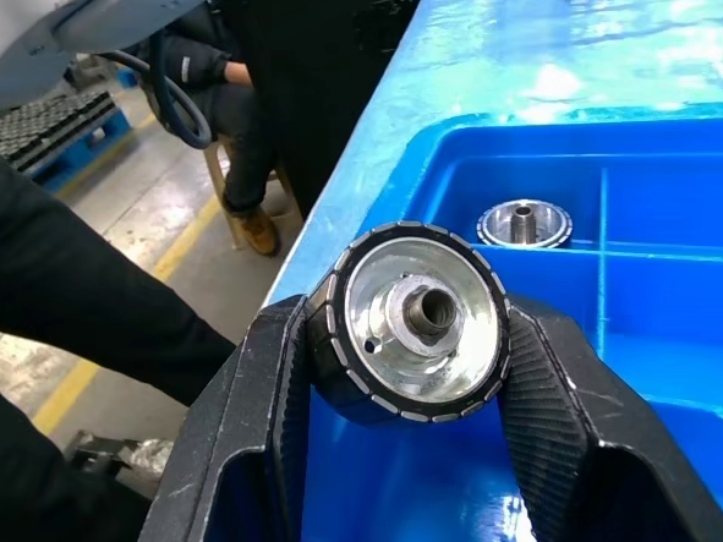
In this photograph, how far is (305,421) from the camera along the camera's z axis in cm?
7.9

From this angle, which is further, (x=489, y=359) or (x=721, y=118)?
(x=721, y=118)

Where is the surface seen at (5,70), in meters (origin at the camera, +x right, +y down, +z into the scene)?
(-0.102, -0.057, 0.132)

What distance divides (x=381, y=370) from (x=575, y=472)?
1.27 inches

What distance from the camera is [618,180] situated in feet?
0.543

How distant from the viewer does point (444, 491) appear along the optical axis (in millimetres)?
136

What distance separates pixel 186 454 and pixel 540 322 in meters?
0.058

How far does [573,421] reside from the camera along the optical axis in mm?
64

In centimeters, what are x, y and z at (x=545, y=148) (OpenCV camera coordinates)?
(6.4, -4.3, 16.9)

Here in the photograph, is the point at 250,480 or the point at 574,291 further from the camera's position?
the point at 574,291

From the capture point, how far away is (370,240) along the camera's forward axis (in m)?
0.090

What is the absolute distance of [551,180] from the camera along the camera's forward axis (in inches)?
6.87

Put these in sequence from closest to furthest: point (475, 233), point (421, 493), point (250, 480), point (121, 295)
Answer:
point (250, 480)
point (421, 493)
point (475, 233)
point (121, 295)

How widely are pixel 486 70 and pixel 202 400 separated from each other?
1.186ft

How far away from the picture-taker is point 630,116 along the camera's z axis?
15.5 cm

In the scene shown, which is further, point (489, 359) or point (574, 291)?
point (574, 291)

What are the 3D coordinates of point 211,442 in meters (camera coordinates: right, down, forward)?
(-0.019, 0.022, 0.061)

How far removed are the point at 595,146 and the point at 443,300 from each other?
0.110 metres

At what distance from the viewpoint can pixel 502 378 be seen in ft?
0.279

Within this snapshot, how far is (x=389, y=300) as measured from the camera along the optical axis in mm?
84

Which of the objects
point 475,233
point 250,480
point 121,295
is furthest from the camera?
point 121,295

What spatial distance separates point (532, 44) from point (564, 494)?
39.0 centimetres

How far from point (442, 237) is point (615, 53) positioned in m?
0.317
